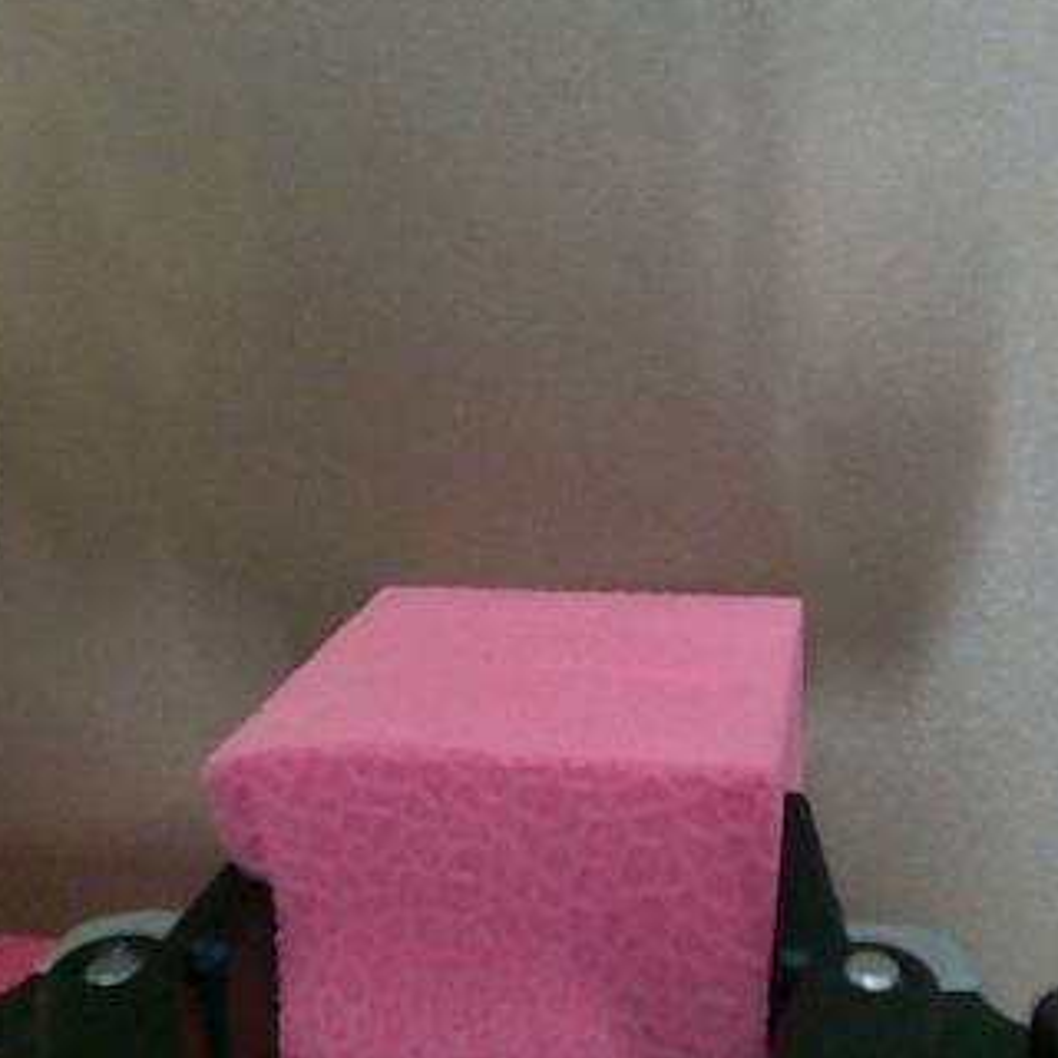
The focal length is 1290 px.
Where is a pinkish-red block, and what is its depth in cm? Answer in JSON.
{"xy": [504, 805], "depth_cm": 12.5}
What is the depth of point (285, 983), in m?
0.132
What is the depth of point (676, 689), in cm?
14.1
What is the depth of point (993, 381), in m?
0.169
